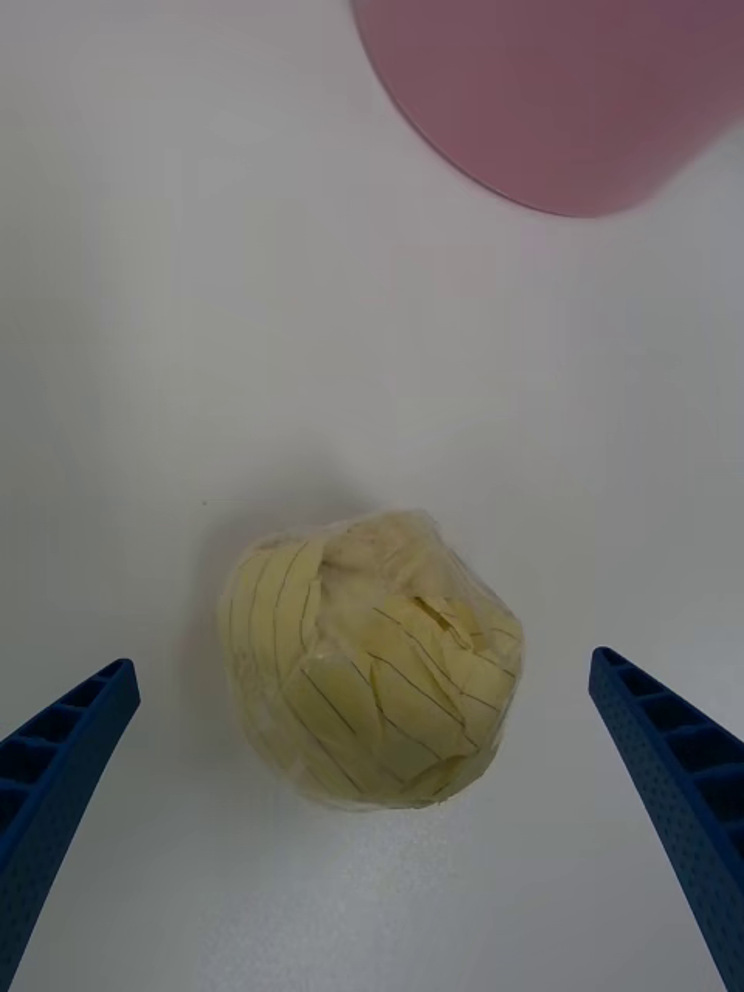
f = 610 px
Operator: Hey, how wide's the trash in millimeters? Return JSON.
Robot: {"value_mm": 61}
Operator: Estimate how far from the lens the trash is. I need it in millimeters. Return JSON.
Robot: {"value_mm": 109}
